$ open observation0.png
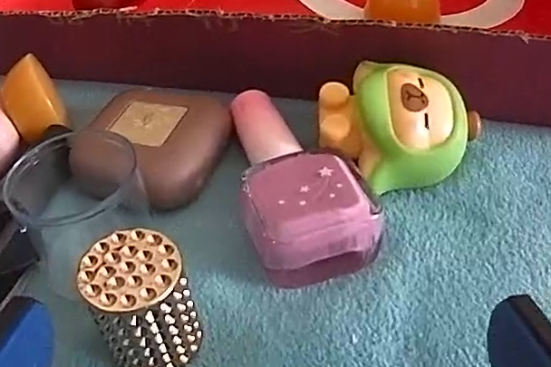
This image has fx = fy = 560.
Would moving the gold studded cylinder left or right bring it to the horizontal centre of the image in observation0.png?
Right.

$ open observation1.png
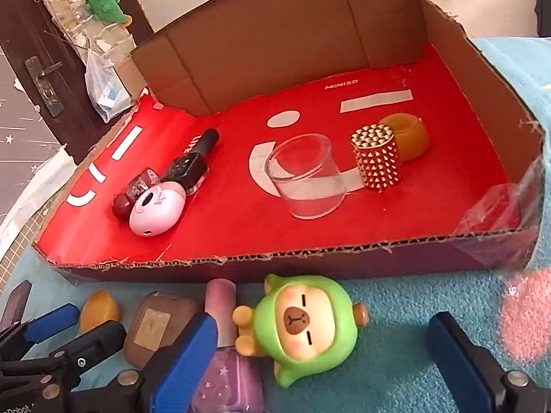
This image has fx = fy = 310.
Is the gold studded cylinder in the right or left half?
Right.

